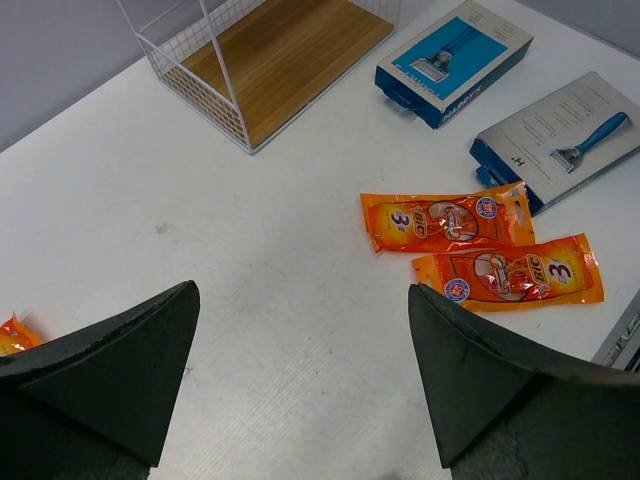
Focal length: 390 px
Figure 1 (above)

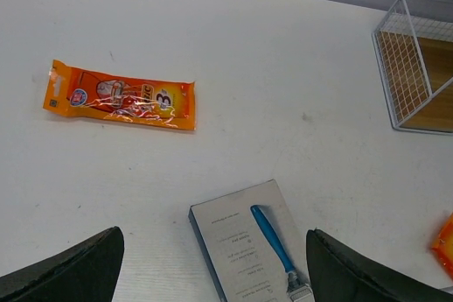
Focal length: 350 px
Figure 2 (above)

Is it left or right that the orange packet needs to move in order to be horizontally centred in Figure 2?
right
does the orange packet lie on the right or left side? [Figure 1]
right
